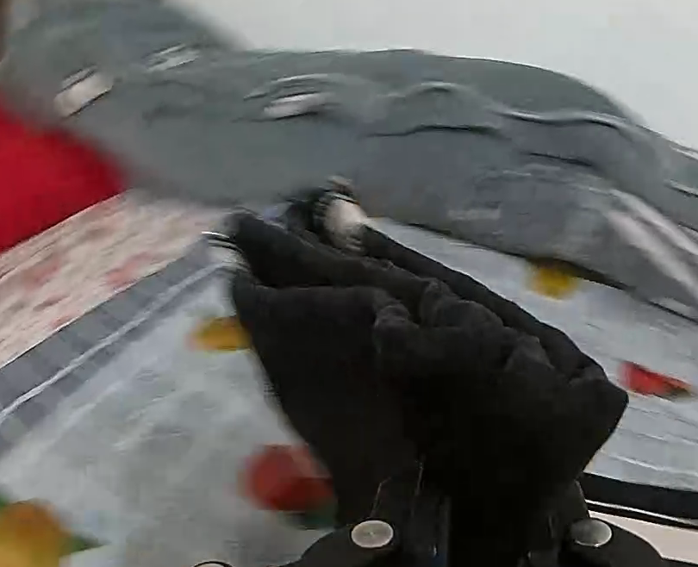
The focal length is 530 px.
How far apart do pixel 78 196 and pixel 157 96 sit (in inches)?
6.03

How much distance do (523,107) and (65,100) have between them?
567 mm

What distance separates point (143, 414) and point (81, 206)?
0.360 m

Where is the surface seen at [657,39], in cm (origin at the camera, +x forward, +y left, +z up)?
(65.1, -44.8, 38.5)

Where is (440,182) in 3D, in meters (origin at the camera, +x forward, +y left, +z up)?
(0.583, -0.100, 0.114)

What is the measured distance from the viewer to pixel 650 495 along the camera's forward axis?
26.0cm

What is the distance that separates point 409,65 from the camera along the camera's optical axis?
0.620 m

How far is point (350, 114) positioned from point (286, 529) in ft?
1.565

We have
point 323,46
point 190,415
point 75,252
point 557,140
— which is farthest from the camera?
point 323,46

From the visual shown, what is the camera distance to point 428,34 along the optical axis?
79.5cm

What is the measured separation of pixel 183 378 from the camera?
35.9cm

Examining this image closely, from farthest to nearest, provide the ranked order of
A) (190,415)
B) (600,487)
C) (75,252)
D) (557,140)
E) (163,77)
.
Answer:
(163,77)
(557,140)
(75,252)
(190,415)
(600,487)

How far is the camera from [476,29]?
764mm

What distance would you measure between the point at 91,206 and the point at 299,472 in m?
0.447

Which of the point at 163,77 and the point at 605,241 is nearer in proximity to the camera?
the point at 605,241

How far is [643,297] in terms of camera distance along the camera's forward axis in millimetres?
504

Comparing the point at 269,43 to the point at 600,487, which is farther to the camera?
the point at 269,43

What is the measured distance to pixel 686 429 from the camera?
14.49 inches

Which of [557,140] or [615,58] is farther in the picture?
[615,58]

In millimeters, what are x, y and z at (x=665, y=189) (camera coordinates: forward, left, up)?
(493, -335, 106)

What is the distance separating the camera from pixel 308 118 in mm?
611

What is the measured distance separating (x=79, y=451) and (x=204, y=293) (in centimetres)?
20.2

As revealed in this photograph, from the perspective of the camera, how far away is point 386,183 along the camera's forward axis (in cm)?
60.7
